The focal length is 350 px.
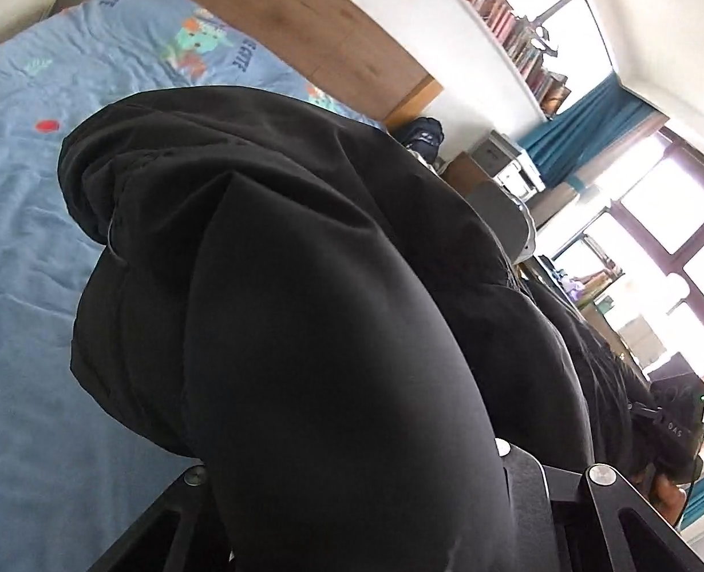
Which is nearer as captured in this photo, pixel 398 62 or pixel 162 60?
pixel 162 60

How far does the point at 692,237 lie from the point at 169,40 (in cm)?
282.4

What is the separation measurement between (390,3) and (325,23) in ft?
1.06

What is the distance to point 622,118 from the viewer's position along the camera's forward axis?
166.4 centimetres

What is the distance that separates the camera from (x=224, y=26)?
97.9 centimetres

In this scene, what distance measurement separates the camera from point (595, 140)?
1815 millimetres

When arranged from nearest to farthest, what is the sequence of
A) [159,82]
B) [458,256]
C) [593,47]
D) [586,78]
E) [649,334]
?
[458,256] → [159,82] → [649,334] → [593,47] → [586,78]

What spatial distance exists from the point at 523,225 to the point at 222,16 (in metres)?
1.55

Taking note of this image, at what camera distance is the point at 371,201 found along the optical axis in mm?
128

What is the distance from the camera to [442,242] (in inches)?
5.14

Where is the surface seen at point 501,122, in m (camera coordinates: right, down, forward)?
(0.890, -1.019, 1.833)

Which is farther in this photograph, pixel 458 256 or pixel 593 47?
pixel 593 47

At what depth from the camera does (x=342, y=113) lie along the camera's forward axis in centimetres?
132.0

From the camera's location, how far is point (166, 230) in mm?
92

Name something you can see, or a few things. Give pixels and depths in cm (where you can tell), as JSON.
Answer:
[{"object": "black padded jacket", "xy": [307, 329]}, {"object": "wooden headboard", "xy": [278, 8], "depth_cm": 109.7}, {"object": "blue bed", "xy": [3, 243]}, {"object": "long bookshelf", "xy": [484, 3], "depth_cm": 124.7}]

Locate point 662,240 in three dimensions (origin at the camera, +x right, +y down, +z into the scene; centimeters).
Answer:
(199.4, -30.8, 158.8)

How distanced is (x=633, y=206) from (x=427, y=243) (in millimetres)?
2608

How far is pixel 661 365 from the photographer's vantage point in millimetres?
1314
